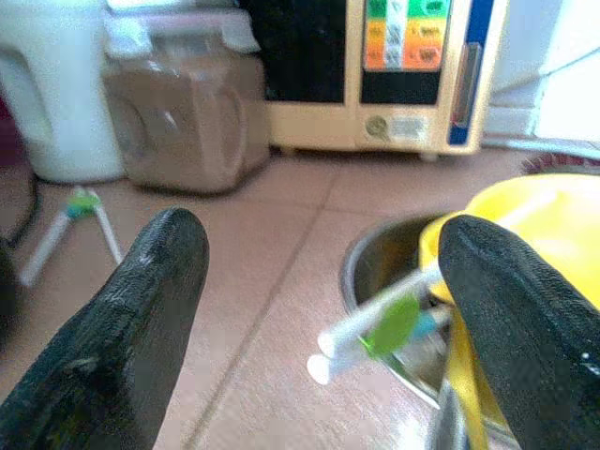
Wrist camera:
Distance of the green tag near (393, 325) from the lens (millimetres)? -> 135 millimetres or so.
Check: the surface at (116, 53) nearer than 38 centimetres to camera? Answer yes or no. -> Yes
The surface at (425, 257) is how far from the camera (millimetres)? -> 161 millimetres from the camera.
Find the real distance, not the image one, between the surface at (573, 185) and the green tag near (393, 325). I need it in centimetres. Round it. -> approx 14 centimetres
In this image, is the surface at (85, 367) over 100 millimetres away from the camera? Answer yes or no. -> No
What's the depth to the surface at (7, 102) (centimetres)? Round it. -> It's 35 centimetres away.
